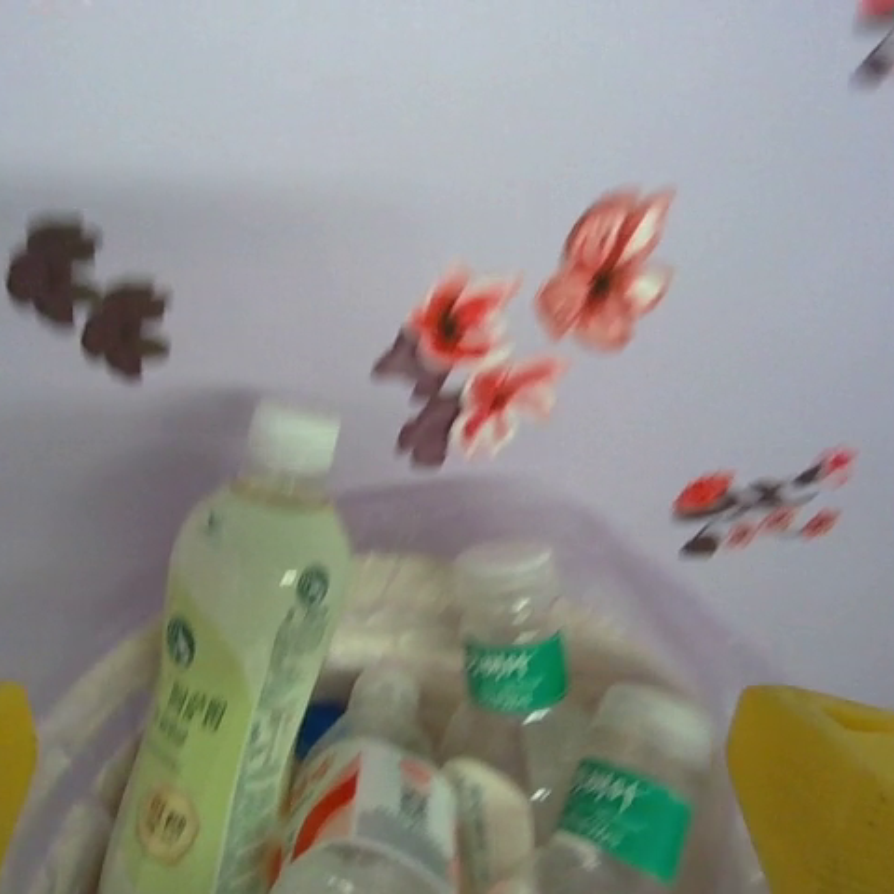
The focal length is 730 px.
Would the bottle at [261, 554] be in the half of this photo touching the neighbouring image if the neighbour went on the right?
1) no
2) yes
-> 1
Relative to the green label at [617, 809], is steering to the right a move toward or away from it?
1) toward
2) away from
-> 1
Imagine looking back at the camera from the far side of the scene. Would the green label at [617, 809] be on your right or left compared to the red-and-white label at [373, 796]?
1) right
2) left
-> 2
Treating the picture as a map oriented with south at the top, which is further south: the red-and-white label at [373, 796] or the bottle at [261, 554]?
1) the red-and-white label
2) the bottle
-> 2
